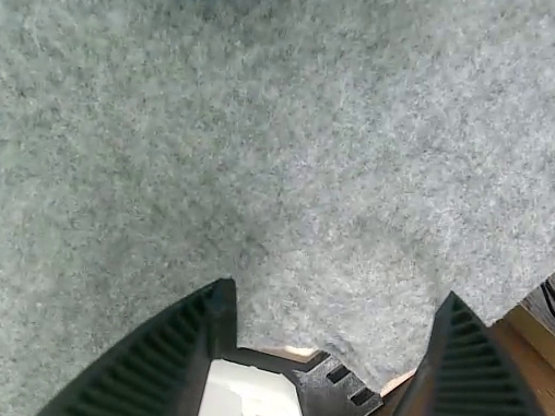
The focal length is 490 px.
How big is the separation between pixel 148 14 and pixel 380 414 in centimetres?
20.1

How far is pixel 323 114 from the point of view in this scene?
0.622 ft

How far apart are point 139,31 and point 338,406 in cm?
18.2

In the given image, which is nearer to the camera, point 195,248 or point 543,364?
point 195,248

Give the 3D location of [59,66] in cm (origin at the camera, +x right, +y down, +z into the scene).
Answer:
(-8.1, -5.3, 18.3)

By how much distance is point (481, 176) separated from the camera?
0.651ft

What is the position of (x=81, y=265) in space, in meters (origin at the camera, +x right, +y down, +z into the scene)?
(-0.082, 0.024, 0.206)

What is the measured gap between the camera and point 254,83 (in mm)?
186

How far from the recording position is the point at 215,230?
0.665 feet

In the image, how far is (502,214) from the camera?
203 millimetres

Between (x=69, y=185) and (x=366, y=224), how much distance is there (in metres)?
0.121

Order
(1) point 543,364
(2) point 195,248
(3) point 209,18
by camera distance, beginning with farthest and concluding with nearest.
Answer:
(1) point 543,364, (2) point 195,248, (3) point 209,18

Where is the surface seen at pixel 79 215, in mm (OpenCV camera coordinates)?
(-81, 3, 199)

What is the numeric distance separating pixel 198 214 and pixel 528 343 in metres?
0.288

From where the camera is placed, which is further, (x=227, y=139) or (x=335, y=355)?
(x=335, y=355)

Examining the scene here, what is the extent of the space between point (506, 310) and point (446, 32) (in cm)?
11.9

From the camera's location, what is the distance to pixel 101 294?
0.687 ft

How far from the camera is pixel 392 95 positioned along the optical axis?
0.619ft

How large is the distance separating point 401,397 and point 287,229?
0.100 m

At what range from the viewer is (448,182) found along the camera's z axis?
0.653 ft

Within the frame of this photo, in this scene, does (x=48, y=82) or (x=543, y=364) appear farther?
(x=543, y=364)

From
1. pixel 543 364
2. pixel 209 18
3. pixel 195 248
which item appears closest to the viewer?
pixel 209 18

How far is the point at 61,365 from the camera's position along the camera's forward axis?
0.220m
